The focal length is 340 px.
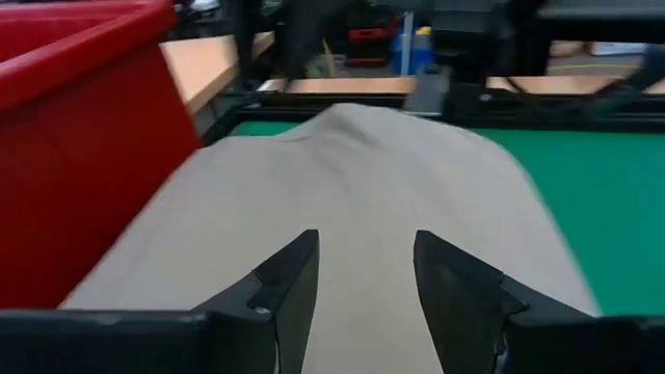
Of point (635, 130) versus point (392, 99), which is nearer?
point (635, 130)

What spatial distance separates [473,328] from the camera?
2.85 inches

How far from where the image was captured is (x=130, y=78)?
0.854 feet

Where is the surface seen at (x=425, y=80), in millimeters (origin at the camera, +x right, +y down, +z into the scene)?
(150, -183, 559)

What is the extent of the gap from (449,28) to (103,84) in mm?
351

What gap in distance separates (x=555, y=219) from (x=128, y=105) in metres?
0.39

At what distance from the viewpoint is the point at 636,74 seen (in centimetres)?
37.5

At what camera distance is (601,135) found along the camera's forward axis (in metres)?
0.40

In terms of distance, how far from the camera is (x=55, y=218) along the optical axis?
0.710 feet

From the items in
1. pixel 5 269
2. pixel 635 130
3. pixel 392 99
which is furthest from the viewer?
pixel 392 99

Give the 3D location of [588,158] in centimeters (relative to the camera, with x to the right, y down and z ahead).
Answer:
(28.3, -3.6, 37.2)

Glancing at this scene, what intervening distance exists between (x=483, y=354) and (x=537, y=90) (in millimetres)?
526

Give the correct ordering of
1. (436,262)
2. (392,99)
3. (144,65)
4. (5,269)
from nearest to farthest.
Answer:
(436,262), (5,269), (144,65), (392,99)

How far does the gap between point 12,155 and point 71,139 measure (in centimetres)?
3.6

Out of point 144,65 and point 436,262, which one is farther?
point 144,65

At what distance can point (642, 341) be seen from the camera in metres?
0.04

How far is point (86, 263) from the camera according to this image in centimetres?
24.1

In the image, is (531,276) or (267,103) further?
(267,103)

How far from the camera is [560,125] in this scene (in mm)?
425

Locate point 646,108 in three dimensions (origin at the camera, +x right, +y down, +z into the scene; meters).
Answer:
(0.375, -0.099, 0.401)

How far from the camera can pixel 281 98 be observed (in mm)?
598

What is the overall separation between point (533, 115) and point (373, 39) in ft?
8.74

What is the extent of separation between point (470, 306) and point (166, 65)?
317 millimetres
